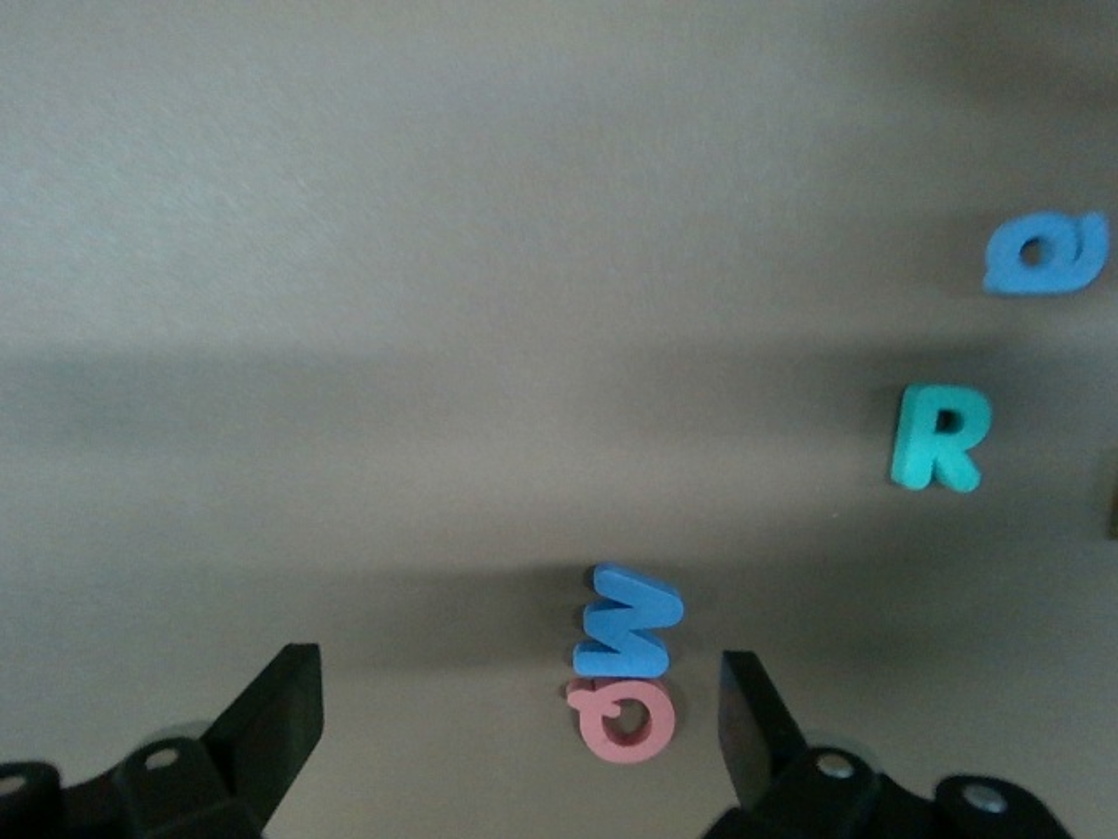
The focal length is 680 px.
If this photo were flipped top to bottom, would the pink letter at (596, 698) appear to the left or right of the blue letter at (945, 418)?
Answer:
left
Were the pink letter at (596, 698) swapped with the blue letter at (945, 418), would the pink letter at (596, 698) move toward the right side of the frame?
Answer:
yes
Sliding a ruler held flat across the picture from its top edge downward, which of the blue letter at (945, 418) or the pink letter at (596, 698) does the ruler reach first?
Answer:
the blue letter
